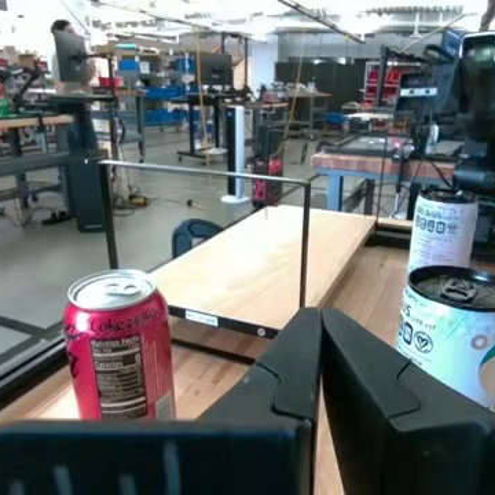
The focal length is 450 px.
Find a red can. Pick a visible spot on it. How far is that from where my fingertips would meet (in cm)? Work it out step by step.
Where the fingertips would meet: at (322, 329), depth: about 11.0 cm
Red can: at (117, 337), depth: about 26.4 cm
Ahead = object depth - fingertip depth = 26.4 - 11.0 = 15.4 cm
Right of the fingertips: about -10.7 cm
Down from the fingertips: about 3.2 cm
Total distance = sqrt(ahead^2 + right^2 + down^2) = sqrt(15.4^2 + (-10.7)^2 + 3.2^2) = 19.0 cm
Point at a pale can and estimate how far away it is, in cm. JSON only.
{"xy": [459, 311], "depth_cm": 20.5}
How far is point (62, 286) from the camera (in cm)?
254.9
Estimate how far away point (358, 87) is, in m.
4.24
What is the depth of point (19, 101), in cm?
316.4
